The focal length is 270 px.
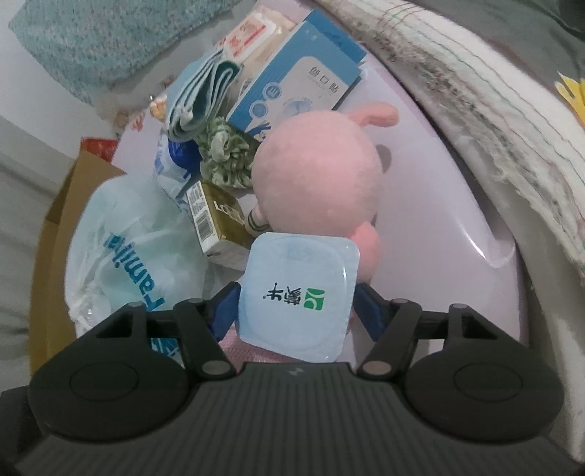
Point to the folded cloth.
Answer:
[204, 98]

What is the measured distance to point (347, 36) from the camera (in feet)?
0.648

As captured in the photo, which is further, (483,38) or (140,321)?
(483,38)

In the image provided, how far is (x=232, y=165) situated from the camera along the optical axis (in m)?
0.242

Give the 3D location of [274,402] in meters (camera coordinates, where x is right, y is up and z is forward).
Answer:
(-0.005, -0.036, 0.047)

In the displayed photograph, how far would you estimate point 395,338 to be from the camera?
6.9 centimetres

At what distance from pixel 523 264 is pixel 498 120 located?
10.2cm

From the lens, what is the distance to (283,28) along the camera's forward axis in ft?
0.871

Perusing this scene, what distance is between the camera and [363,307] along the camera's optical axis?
0.107m

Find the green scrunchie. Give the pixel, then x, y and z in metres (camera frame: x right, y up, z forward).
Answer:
(223, 157), at (-0.067, 0.062, 0.231)

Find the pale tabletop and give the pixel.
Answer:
(438, 205)

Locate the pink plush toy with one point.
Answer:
(314, 182)

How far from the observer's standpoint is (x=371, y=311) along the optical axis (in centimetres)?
9.8

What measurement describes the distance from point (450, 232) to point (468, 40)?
0.544 ft

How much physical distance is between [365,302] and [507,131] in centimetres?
15.0

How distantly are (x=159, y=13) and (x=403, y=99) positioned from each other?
1670 mm

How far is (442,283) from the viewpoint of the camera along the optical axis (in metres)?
0.162

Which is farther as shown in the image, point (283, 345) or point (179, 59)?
point (179, 59)

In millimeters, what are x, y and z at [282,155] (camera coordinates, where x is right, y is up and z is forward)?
(-9, 39, 144)

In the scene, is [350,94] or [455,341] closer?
[455,341]

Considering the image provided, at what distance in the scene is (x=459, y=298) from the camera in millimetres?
153
